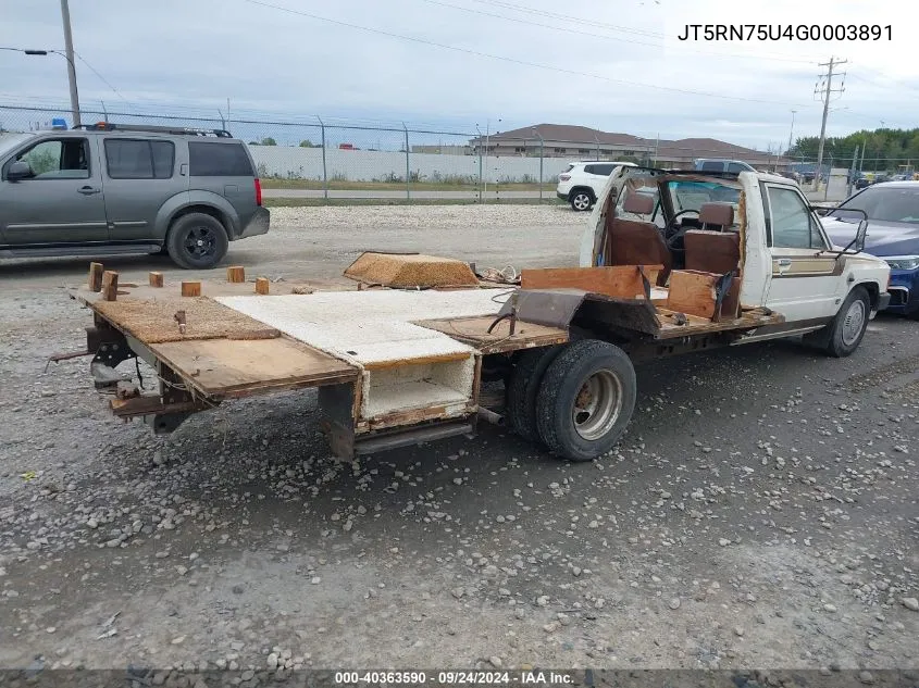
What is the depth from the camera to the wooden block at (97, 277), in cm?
485.2
